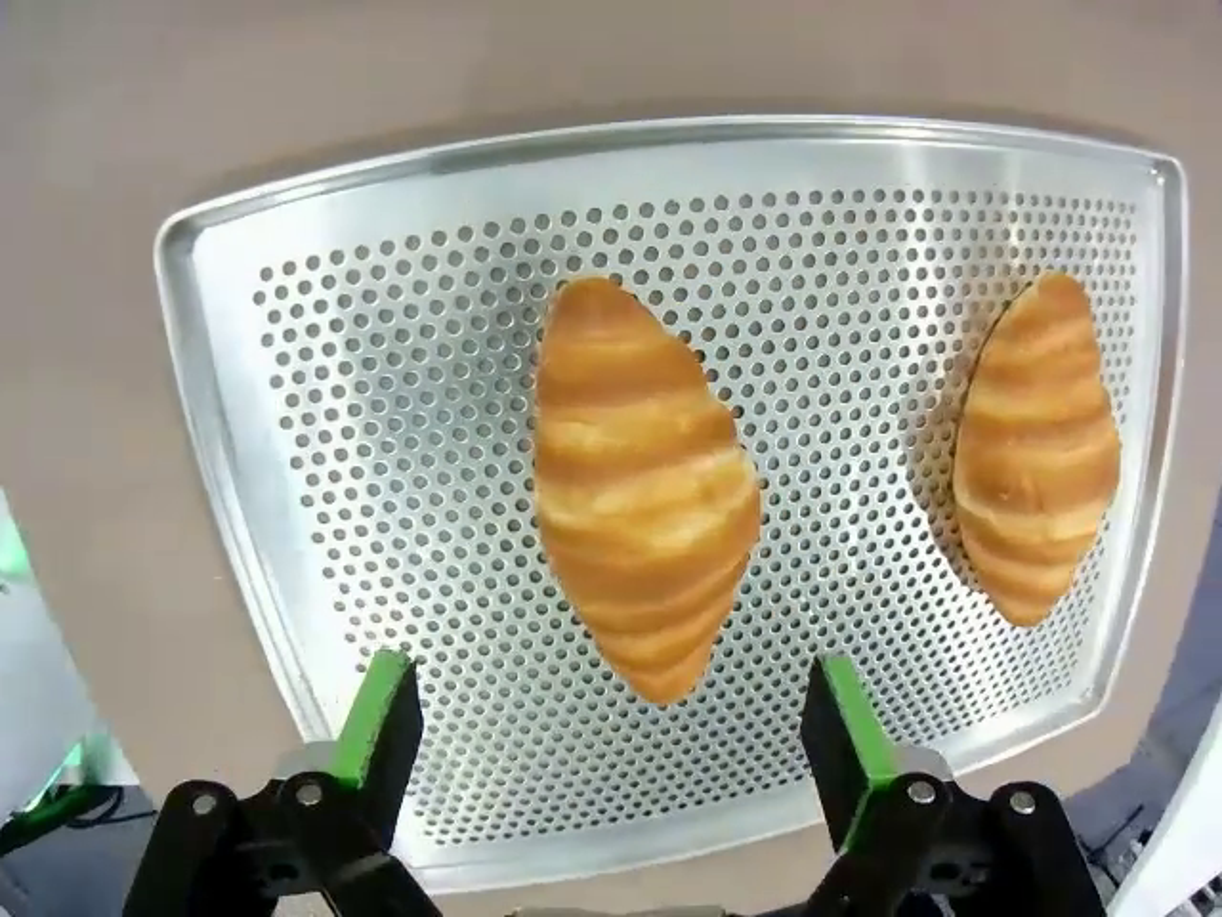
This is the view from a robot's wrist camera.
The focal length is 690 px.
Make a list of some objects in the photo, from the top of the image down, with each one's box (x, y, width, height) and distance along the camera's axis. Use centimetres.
1. perforated metal tray: [157, 117, 1029, 773]; 20.7 cm
2. golden brown croissant: [953, 273, 168, 354]; 21.3 cm
3. golden brown croissant: [535, 279, 225, 424]; 18.9 cm

